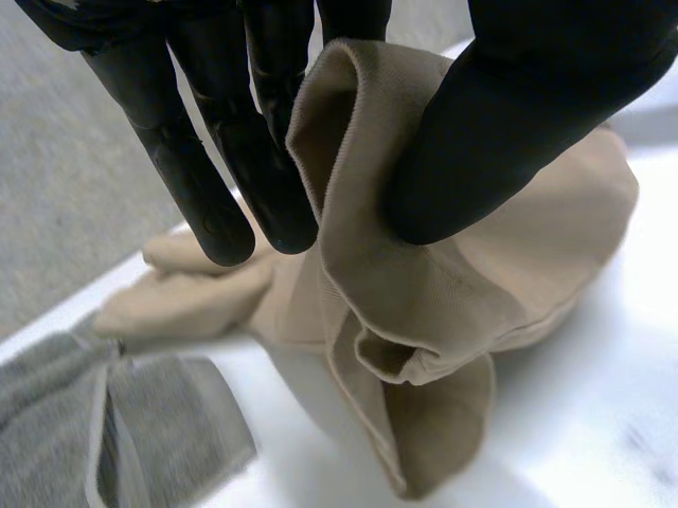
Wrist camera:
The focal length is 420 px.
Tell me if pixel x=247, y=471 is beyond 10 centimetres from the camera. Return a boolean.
true
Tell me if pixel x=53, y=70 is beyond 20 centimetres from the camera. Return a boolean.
true
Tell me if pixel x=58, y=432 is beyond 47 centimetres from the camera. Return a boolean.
false
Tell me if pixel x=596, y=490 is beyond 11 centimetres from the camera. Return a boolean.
true
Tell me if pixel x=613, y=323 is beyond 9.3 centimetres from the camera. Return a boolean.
true
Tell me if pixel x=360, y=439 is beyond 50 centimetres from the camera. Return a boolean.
false
